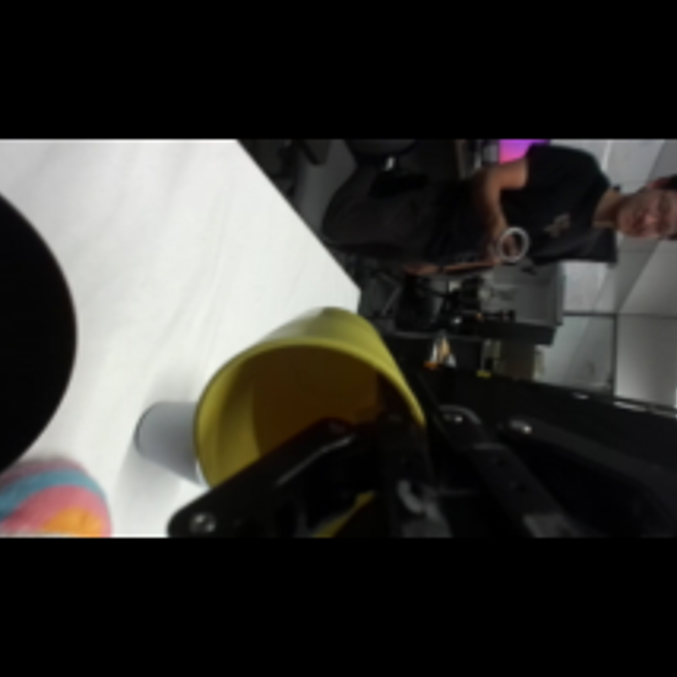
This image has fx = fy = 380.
Which one's nearer, the yellow cup at 298,403 or the spot at pixel 14,324?

the yellow cup at 298,403

Which one's nearer, the spot at pixel 74,463 or the black bowl at 20,365?

the black bowl at 20,365

Which one's nearer, the striped bowl at 45,498 or the spot at pixel 349,172?

the striped bowl at 45,498

Which one's nearer, the spot at pixel 191,517 or the spot at pixel 577,359?

the spot at pixel 191,517

Which one's nearer, the spot at pixel 42,378 or the spot at pixel 340,159?

the spot at pixel 42,378

What's the 3D distance the yellow cup at 298,403 to the striped bowl at 45,498?

around 18.1 cm

How much is the distance from the spot at pixel 42,378 to the black bowl at 20,365?

around 1.6 cm

